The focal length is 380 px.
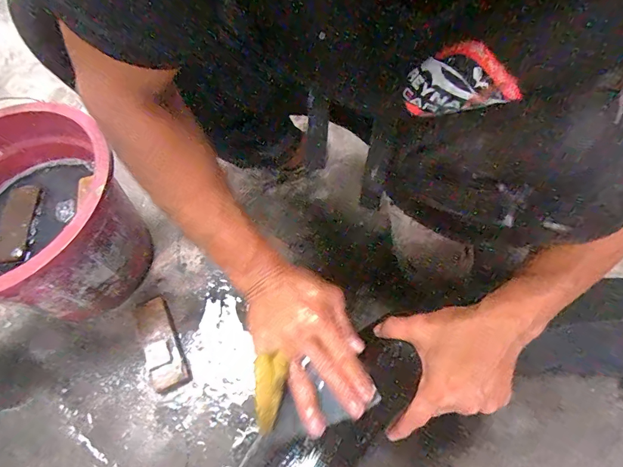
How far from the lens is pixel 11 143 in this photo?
516mm

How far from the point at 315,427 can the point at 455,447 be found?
259 millimetres

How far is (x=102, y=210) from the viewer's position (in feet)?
1.43

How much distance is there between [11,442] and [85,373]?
0.404 feet

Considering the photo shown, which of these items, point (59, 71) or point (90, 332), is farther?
point (90, 332)

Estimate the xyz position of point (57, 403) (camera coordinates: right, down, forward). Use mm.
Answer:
(-368, 247, 524)

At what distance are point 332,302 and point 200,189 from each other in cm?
16.9

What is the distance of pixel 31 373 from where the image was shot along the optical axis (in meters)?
0.54

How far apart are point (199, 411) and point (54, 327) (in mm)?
276

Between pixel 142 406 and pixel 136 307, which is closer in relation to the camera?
pixel 142 406

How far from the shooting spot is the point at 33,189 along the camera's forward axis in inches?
22.14

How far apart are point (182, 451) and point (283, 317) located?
278 millimetres

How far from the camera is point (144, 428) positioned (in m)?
0.51

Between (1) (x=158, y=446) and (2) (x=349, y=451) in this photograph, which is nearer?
(2) (x=349, y=451)

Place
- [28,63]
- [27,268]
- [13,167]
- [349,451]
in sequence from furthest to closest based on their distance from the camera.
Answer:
[28,63] > [13,167] > [27,268] > [349,451]

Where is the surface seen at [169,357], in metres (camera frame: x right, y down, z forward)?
(-0.202, 0.175, 0.523)

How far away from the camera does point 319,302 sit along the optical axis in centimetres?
37.9

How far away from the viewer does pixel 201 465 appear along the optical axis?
18.92 inches

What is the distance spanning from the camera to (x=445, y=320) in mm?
365

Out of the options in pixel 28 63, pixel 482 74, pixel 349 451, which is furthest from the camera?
pixel 28 63

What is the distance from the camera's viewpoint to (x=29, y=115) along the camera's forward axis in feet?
1.63

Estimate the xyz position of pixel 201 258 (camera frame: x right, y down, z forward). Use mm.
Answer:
(-182, 42, 618)

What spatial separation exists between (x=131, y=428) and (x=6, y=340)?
263mm
